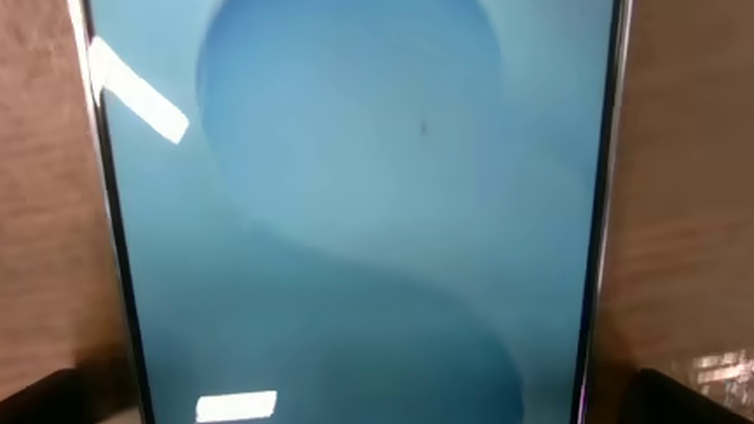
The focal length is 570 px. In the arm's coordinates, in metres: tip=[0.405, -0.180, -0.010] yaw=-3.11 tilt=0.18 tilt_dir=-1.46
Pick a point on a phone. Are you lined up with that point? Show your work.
Phone: at (351, 37)
Where the gripper would land: (356, 399)
Error right in the picture: about -0.001 m
Error up in the picture: about 0.058 m
Picture right, in the arm's axes = (cos(yaw), sin(yaw)) = (cos(-3.11), sin(-3.11)) = (-1.000, -0.032)
Picture up, in the arm's axes = (-sin(yaw), cos(yaw)) = (0.032, -1.000)
Move = error right * picture right + error up * picture up = -0.001 * (-1.000, -0.032) + 0.058 * (0.032, -1.000) = (0.003, -0.058) m
Goal = tip + move = (0.405, -0.180) + (0.003, -0.058) = (0.408, -0.238) m
Length of the move = sqrt(0.003^2 + (-0.058)^2) = 0.058 m
Lined up (within 0.02 m)? 0.058 >= 0.02, so no
